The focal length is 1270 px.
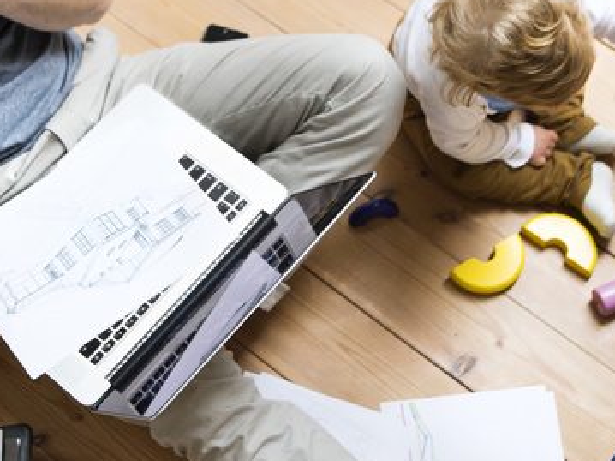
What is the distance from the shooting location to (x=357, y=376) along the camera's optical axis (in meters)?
1.66

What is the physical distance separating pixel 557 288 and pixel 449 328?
16 cm

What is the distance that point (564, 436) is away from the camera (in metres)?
1.63

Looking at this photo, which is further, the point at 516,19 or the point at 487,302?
the point at 487,302

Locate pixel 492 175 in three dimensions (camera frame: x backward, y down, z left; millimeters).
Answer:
(-1698, -74, -244)

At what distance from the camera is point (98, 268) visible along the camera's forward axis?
4.60 ft

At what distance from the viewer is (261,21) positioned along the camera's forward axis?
189 cm

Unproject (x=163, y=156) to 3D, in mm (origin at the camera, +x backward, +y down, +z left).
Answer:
(-1465, -86, 168)

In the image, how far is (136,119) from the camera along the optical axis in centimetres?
149

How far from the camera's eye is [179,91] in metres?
1.58

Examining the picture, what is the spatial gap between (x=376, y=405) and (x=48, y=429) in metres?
0.42

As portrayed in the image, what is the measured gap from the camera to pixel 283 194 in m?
1.45

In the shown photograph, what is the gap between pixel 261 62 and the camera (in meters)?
1.57

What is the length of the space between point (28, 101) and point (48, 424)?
1.39ft

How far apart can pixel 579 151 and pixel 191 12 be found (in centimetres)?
61

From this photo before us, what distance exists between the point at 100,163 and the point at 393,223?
0.47m

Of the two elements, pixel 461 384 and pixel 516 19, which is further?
pixel 461 384

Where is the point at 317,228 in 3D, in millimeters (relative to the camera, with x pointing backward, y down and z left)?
(-1546, -3, -11)

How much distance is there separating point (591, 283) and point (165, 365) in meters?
0.63

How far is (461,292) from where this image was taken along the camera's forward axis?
1.71 meters

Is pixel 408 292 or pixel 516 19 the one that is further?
pixel 408 292
